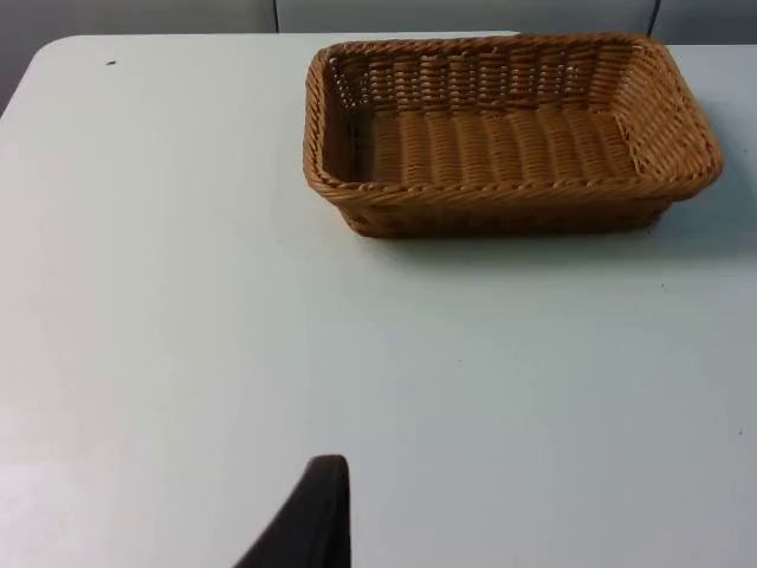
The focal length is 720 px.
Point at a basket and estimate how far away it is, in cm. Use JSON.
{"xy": [509, 131], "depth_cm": 63.7}
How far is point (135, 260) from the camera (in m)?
0.55
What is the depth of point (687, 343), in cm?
49.3
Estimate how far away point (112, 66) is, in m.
0.72
